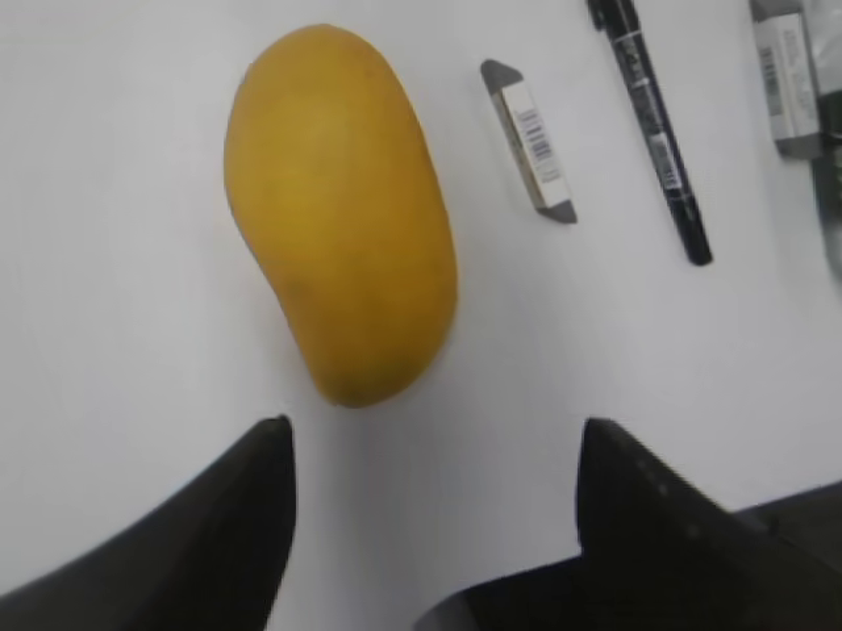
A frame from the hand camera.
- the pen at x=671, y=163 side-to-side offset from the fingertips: Right 9.0 cm
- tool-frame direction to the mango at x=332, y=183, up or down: Up
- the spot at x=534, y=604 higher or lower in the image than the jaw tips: Lower
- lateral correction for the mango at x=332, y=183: Left
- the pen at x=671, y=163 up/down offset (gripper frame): Up 3.3 cm
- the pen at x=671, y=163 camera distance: 24.4 cm
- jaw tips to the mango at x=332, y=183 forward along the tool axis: 8.1 cm
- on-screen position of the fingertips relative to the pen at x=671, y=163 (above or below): Below
